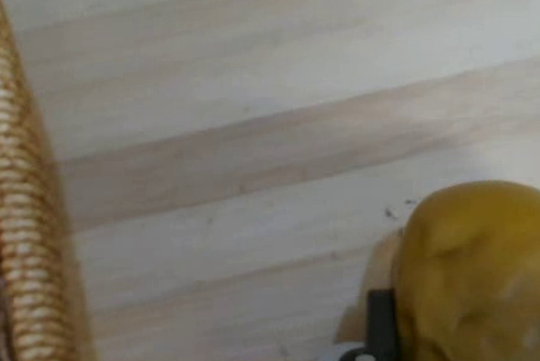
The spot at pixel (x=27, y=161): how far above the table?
It's 7.1 centimetres up.
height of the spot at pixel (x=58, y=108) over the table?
Its height is 0.0 centimetres.
